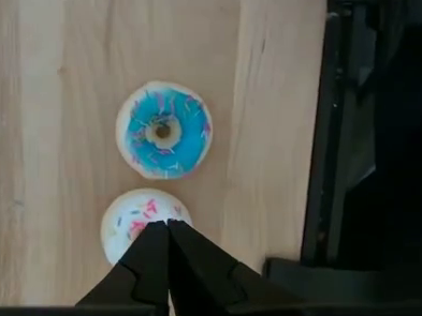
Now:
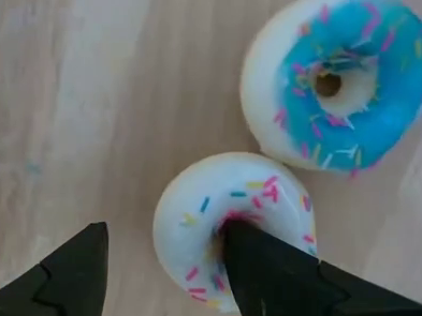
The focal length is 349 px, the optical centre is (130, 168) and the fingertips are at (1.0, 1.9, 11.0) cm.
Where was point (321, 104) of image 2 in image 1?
[156, 144]
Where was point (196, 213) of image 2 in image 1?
[116, 227]
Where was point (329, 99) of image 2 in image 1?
[162, 141]
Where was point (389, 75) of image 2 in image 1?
[183, 121]
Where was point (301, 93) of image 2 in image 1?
[140, 144]
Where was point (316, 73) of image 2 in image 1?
[151, 128]
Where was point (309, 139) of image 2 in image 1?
[153, 165]
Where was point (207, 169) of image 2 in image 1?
[120, 203]
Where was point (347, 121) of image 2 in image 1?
[170, 150]
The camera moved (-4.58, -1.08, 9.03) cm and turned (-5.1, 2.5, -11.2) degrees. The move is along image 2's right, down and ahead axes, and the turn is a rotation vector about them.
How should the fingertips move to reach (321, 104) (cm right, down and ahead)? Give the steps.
In image 1: (156, 144)
Lens distortion: small
Without the rotation = (156, 144) rotated by (5.1, -2.5, 11.2) degrees = (148, 117)
Parallax in x = 148 - 321 = -173 px
Pixels from centre = 148 - 130 = 18 px
Depth = (focal length × move right - pixels from centre × move ahead) / parallax = (349 × (-4.58) - 18 × 9.03) / (-173) = (-1598.42 - 162.54) / (-173) = -1760.96 / (-173) = 10.2 cm
Right of the camera = (x - centre x) × depth / focal length = (321 - 130) × 10.2 / 349 = 5.6 cm
Down from the camera = (y - centre y) × depth / focal length = (104 - 168) × 10.2 / 349 = -1.9 cm
Offset = (right, down, depth) - fingertips = (5.6, -1.9, 10.2) - (1.0, 1.9, 11.0) = (4.6, -3.8, -0.8) cm
Is that point where the fingertips would close? no
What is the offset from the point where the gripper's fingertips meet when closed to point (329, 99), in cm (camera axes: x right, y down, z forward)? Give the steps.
In image 1: (162, 141)
Lens distortion: small
Without the rotation = (162, 141) rotated by (5.1, -2.5, 11.2) degrees = (155, 115)
Parallax in x = 155 - 329 = -174 px
Pixels from centre = 155 - 130 = 25 px
Depth = (focal length × move right - pixels from centre × move ahead) / parallax = (349 × (-4.58) - 25 × 9.03) / (-174) = (-1598.42 - 225.75) / (-174) = -1824.17 / (-174) = 10.5 cm
Right of the camera = (x - centre x) × depth / focal length = (329 - 130) × 10.5 / 349 = 6.0 cm
Down from the camera = (y - centre y) × depth / focal length = (99 - 168) × 10.5 / 349 = -2.1 cm
Offset = (right, down, depth) - fingertips = (6.0, -2.1, 10.5) - (1.0, 1.9, 11.0) = (5.0, -4.0, -0.5) cm
Is that point where the fingertips would close? no
